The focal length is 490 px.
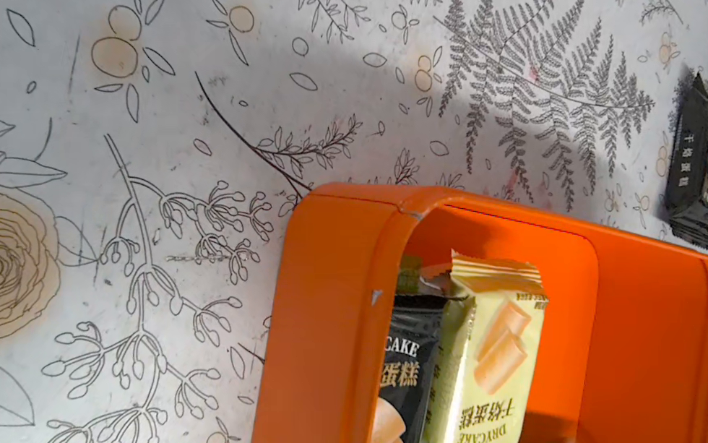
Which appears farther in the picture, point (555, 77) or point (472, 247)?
point (555, 77)

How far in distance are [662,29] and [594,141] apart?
8.4 centimetres

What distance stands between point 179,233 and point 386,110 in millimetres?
92

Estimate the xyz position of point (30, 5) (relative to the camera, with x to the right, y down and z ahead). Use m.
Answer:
(-0.089, -0.056, 0.122)

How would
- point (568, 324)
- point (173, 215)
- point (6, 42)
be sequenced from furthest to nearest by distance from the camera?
point (568, 324) > point (173, 215) > point (6, 42)

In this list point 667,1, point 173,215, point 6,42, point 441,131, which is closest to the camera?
point 6,42

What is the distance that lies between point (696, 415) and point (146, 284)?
24.1 cm

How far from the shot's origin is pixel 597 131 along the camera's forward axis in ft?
0.889

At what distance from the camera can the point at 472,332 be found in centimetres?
17.8

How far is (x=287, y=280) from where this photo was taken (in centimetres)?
16.6

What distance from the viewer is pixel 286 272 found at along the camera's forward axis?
168 mm

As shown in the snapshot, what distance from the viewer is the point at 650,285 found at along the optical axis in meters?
0.258

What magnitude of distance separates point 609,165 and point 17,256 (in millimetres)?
279

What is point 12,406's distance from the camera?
0.425 ft

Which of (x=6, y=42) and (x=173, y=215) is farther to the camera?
(x=173, y=215)

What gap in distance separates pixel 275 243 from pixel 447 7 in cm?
11.8

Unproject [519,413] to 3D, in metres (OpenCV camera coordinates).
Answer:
(0.064, 0.070, 0.205)

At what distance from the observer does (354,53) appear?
0.601ft

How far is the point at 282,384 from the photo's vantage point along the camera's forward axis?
160 mm

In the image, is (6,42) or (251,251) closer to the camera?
(6,42)

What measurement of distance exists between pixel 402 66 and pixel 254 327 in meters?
0.111

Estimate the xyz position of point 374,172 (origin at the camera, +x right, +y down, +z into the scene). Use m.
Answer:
(0.007, -0.018, 0.194)

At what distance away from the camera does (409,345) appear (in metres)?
0.166
